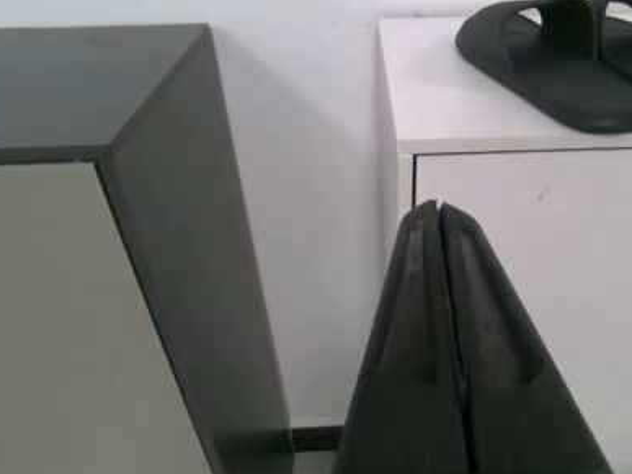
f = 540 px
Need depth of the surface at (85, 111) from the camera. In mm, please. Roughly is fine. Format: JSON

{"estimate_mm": 359}

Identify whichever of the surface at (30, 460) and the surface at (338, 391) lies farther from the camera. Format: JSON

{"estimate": "surface at (338, 391)"}

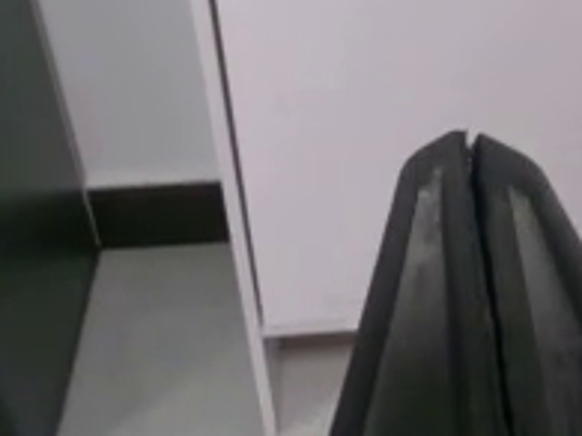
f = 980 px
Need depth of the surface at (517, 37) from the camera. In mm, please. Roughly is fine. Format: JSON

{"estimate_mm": 490}

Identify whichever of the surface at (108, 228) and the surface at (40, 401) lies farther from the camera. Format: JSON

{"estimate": "surface at (108, 228)"}

